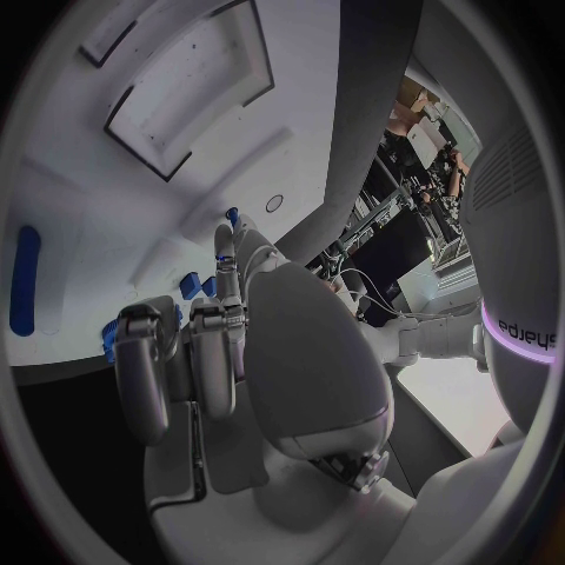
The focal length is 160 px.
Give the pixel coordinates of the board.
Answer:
(140, 199)

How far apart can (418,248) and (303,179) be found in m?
1.296

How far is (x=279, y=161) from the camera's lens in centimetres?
12.2

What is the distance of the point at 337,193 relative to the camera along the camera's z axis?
272mm

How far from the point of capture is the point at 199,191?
0.328 feet

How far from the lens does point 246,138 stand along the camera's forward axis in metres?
0.088

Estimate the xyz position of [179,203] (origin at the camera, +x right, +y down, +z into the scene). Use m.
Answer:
(-0.071, -0.046, 0.096)

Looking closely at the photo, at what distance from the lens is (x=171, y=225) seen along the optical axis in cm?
10.4

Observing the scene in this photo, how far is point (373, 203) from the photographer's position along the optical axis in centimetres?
127.4

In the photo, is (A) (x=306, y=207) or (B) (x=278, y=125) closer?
(B) (x=278, y=125)

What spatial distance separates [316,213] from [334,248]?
35.70 inches

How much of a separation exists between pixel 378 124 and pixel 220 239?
0.244m

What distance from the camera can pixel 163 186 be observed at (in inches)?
3.06

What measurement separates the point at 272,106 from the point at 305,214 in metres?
0.178

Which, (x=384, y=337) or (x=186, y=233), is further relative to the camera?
(x=384, y=337)

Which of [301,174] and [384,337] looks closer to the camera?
[301,174]

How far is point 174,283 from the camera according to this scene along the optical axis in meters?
0.155

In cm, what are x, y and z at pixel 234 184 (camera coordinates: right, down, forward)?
(-3.4, -6.1, 11.2)
